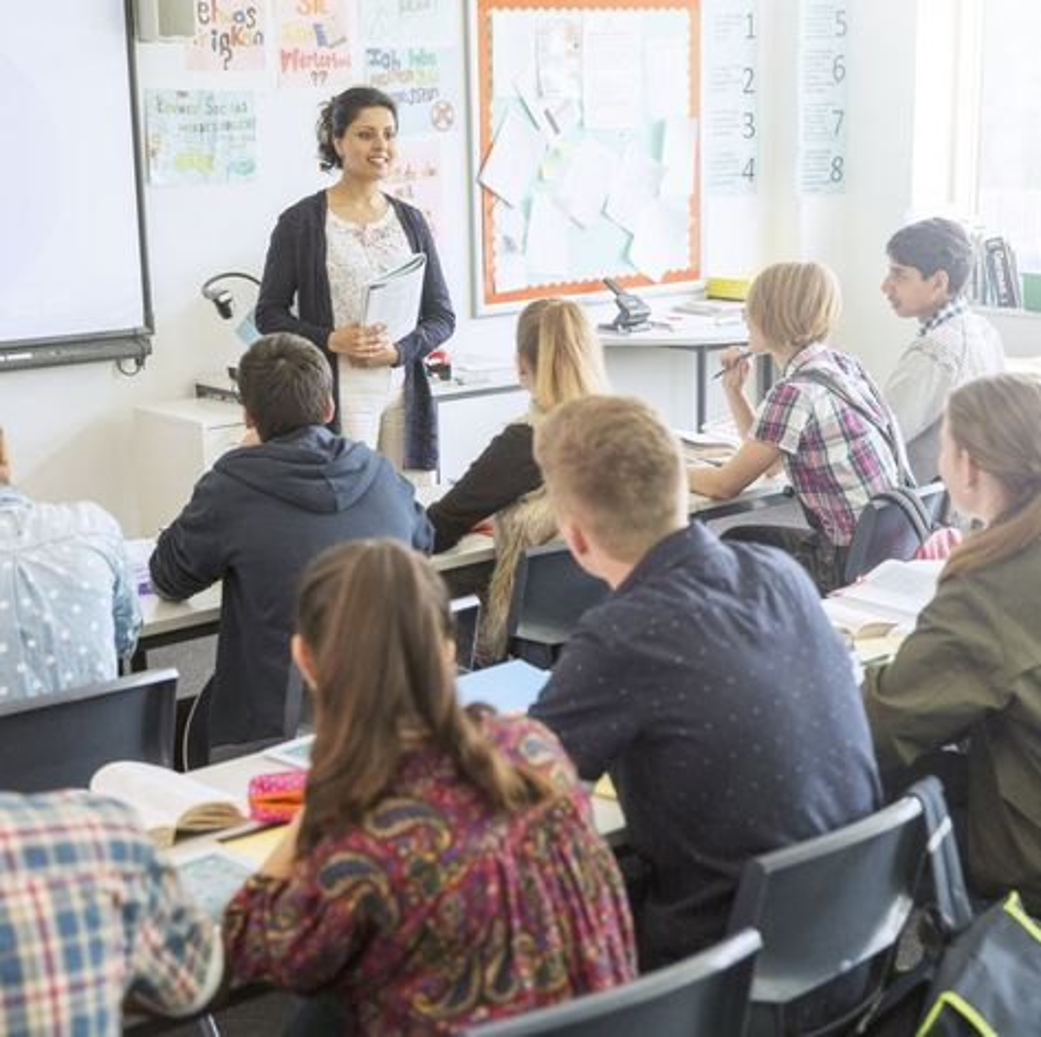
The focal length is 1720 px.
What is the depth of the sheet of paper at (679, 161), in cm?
703.5
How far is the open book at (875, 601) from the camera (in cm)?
323.6
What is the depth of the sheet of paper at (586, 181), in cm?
673.0
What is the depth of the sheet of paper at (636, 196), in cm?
689.5
